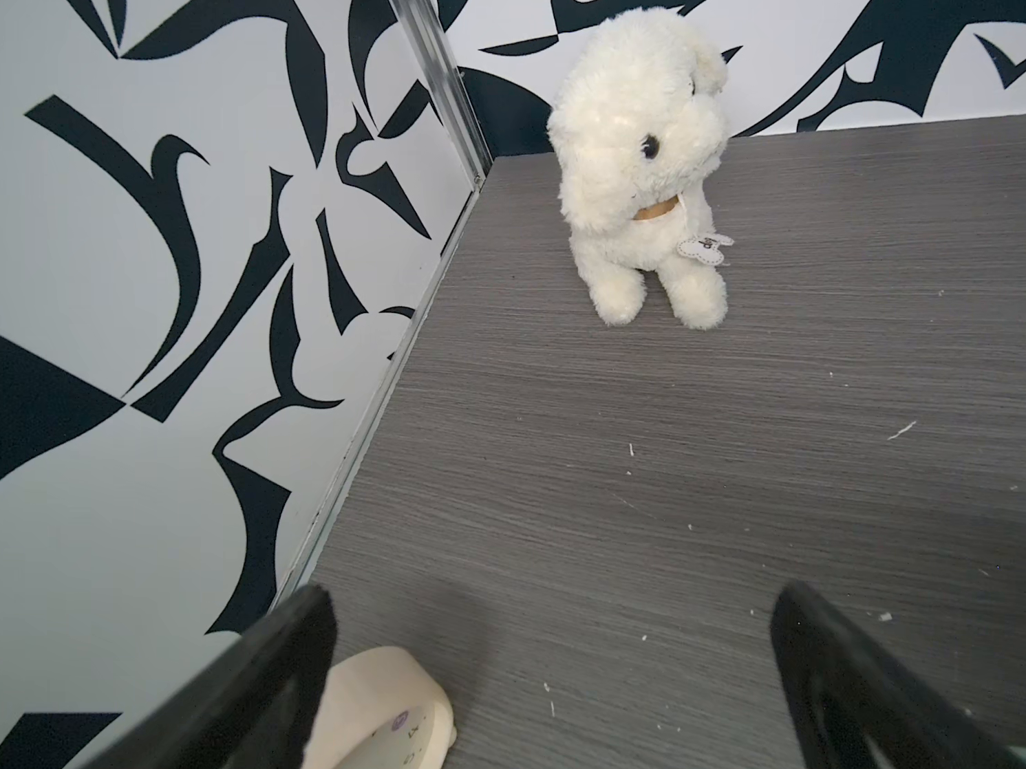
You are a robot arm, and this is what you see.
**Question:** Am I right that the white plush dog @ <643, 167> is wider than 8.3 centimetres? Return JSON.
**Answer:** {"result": true}

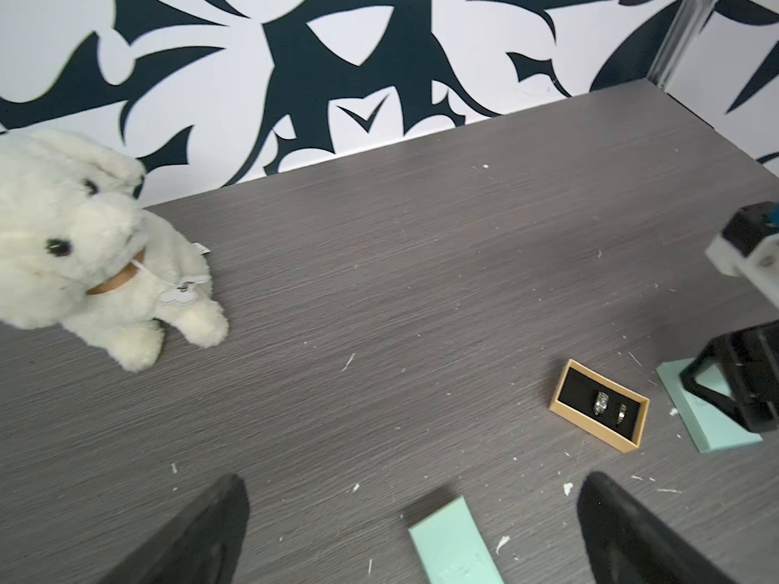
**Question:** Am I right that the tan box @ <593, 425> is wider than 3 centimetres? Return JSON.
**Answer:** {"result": true}

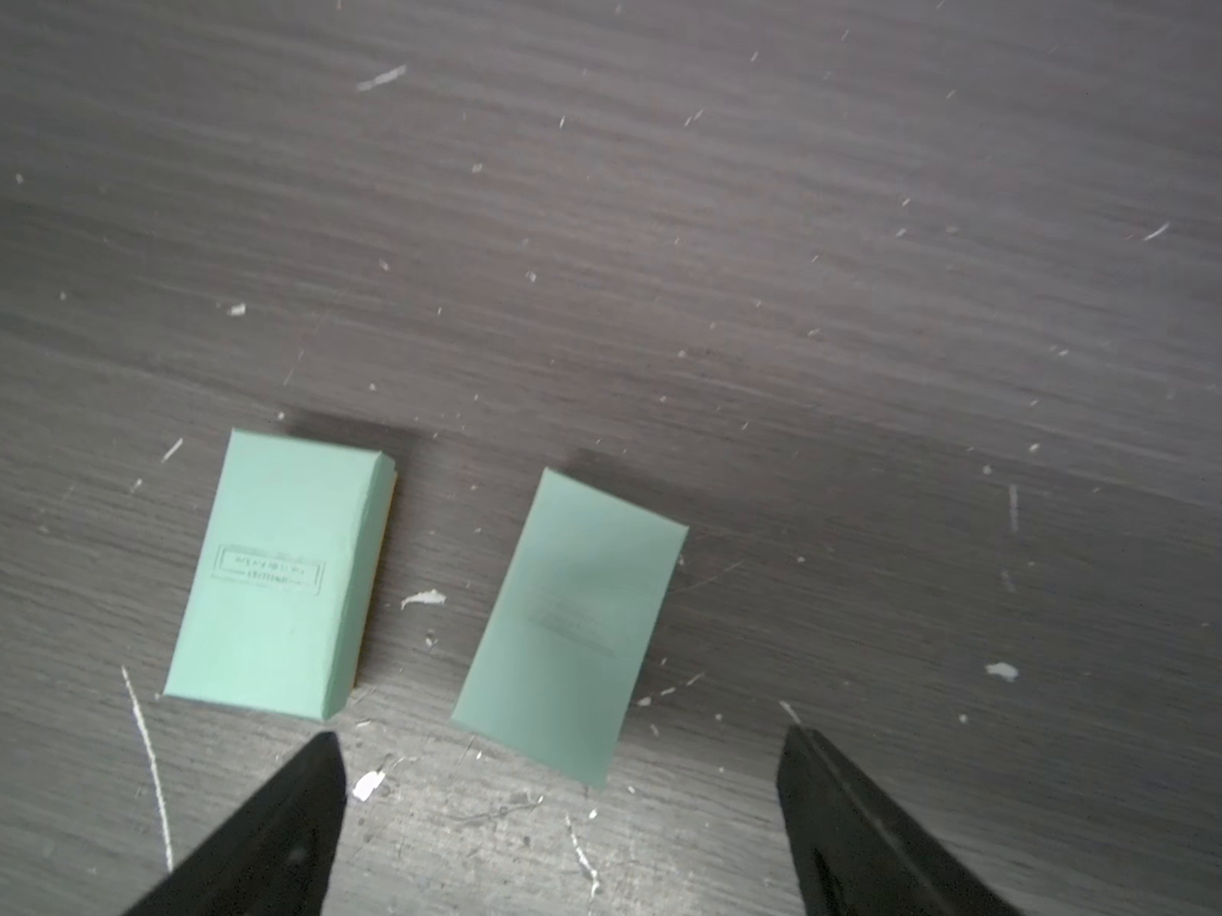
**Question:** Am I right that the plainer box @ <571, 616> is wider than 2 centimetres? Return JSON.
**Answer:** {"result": true}

